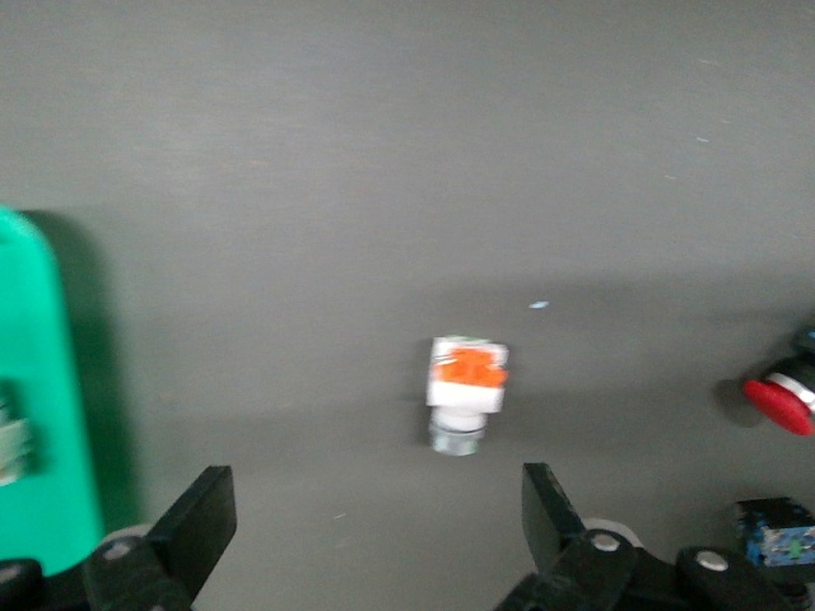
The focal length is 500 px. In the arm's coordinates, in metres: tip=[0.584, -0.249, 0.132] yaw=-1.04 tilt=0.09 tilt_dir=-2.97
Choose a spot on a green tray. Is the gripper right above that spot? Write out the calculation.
Green tray: pixel (49, 508)
Going straight down, the gripper lands at: (401, 375)
Error right in the picture ~ -0.231 m
Error up in the picture ~ -0.087 m
Picture right, in the arm's axes = (cos(yaw), sin(yaw)) = (cos(-1.04), sin(-1.04)) = (0.506, -0.862)
Picture up, in the arm's axes = (-sin(yaw), cos(yaw)) = (0.862, 0.506)
Move = error right * picture right + error up * picture up = -0.231 * (0.506, -0.862) + (-0.087) * (0.862, 0.506) = (-0.192, 0.155) m
New position = tip + move = (0.584, -0.249) + (-0.192, 0.155) = (0.392, -0.094) m
Distance to move = sqrt((-0.192)**2 + 0.155**2) = 0.247 m
Lined up (within 0.02 m)? 0.247 >= 0.02, so no
